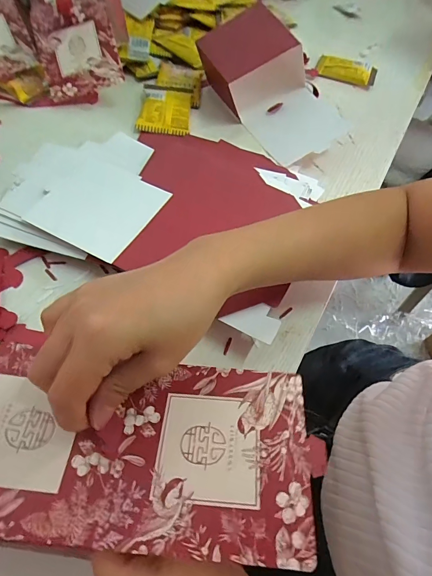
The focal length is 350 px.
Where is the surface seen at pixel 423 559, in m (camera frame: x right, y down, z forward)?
(0.111, 0.146, 0.188)

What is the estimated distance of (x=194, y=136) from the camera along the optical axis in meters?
0.457

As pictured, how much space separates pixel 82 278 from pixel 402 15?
89.0 cm

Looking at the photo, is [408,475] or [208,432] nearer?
[208,432]

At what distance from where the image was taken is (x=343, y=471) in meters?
0.301

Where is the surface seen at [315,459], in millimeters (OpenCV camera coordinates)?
(54, 93, 190)

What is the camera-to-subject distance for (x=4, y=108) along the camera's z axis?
45.7 centimetres

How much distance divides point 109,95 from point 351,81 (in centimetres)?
37.3

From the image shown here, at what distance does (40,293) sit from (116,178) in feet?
0.464

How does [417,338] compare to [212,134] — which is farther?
[417,338]

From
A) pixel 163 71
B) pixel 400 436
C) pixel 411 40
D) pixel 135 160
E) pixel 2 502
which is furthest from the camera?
pixel 411 40

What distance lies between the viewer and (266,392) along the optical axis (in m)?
0.216

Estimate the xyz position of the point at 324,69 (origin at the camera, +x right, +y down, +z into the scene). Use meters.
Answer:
(0.177, -0.354, 0.567)

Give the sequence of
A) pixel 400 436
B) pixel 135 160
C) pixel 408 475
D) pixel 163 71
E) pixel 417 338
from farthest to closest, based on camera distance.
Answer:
pixel 417 338 → pixel 163 71 → pixel 135 160 → pixel 400 436 → pixel 408 475

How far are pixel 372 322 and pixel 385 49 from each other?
0.717 m

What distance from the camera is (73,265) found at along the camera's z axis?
1.105 ft

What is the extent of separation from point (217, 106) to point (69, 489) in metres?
0.495

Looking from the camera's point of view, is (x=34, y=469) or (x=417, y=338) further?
(x=417, y=338)

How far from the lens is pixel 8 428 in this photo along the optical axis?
0.639 feet

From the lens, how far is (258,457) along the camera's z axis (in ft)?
0.626

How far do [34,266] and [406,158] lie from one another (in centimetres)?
71.5

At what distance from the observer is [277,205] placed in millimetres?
356

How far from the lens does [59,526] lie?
17.2 centimetres
